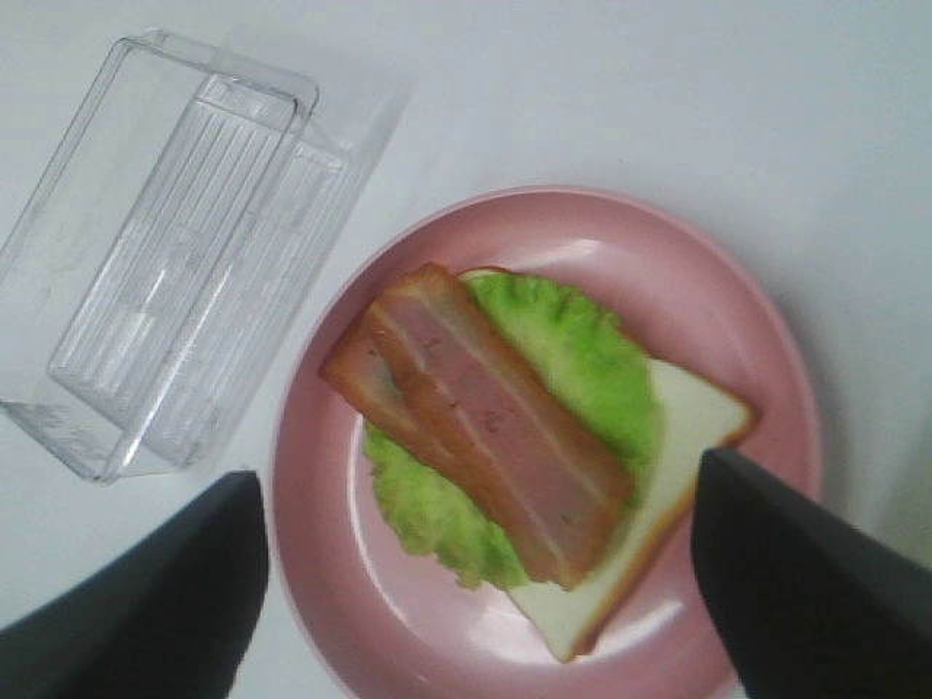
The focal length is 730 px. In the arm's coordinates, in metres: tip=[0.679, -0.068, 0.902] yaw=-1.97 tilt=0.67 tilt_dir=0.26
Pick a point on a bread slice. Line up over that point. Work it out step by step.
Bread slice: pixel (704, 415)
Going straight down, the gripper lands at: (638, 472)
Gap right in the picture ≈ 0.021 m
Gap up in the picture ≈ 0.019 m
Picture right, in the arm's axes = (cos(yaw), sin(yaw)) = (cos(-1.97), sin(-1.97)) = (-0.389, -0.921)
Picture up, in the arm's axes = (-sin(yaw), cos(yaw)) = (0.921, -0.389)
Move = gap right × picture right + gap up × picture up = 0.021 × (-0.389, -0.921) + 0.019 × (0.921, -0.389) = (0.009, -0.027) m
New position = tip + move = (0.679, -0.068) + (0.009, -0.027) = (0.688, -0.095) m
Distance to move = √(0.009² + (-0.027)²) = 0.028 m
Lined up before moving (within 0.02 m)? 0.028 ≥ 0.02, so no
